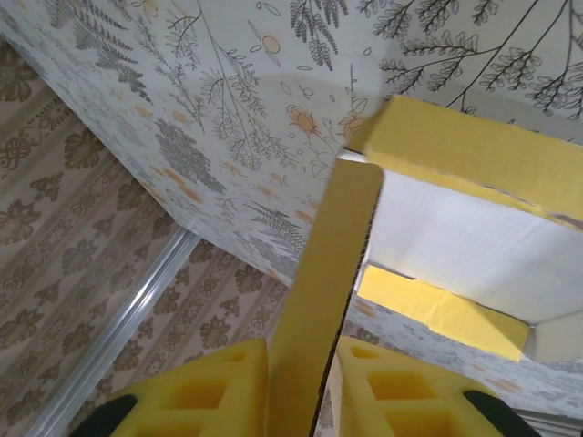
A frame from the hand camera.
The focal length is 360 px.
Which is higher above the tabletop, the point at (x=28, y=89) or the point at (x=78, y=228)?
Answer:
The point at (x=78, y=228).
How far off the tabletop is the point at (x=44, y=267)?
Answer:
Roughly 193 mm.
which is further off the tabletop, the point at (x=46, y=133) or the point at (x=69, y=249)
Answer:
The point at (x=69, y=249).
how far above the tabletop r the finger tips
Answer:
Roughly 110 mm.
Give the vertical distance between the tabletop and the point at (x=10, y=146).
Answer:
Roughly 79 mm.
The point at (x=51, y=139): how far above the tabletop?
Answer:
Roughly 42 mm.
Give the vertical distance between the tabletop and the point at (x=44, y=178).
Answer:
Roughly 86 mm.
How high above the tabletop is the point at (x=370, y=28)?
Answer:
Roughly 0 mm.
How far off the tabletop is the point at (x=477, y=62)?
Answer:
Roughly 0 mm.
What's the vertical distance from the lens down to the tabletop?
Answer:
Roughly 111 mm.
